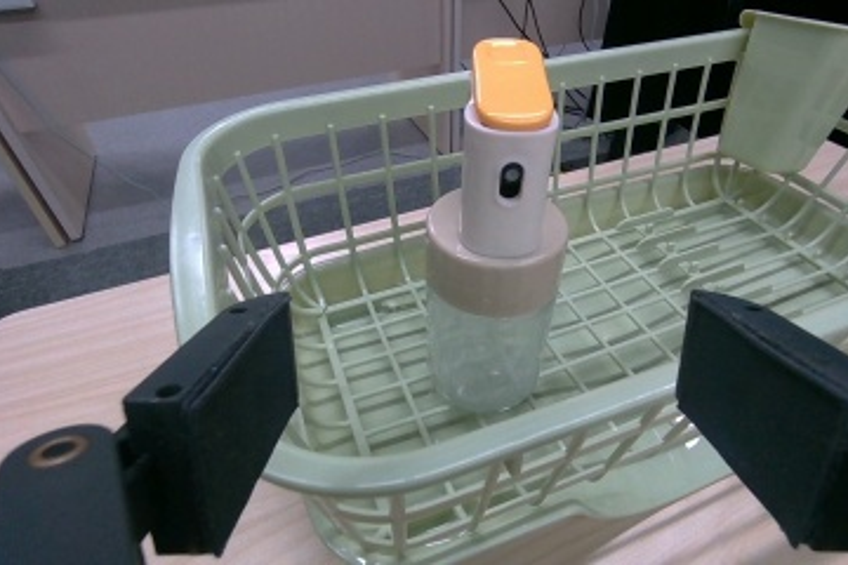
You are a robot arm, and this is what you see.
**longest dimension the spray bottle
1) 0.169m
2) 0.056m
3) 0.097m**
1)

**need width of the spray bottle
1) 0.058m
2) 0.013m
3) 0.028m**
1)

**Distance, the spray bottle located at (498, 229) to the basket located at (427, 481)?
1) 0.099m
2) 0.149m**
1)

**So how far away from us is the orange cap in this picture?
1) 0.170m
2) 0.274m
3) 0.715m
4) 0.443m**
1)

